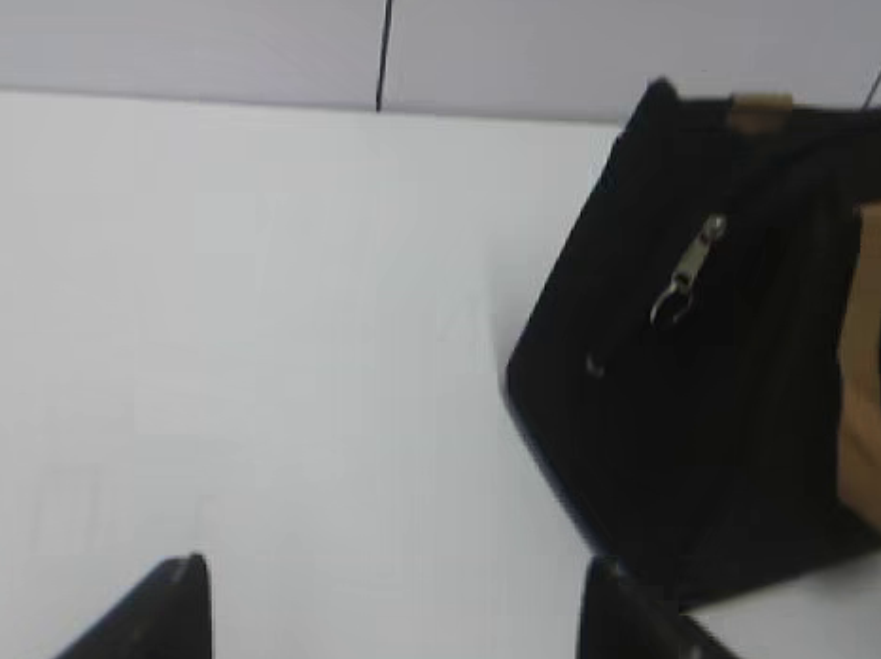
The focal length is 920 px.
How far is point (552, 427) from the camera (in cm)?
46.8
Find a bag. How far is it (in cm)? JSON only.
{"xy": [768, 257], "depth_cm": 33.7}
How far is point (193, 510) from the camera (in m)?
0.46
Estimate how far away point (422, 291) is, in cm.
60.2
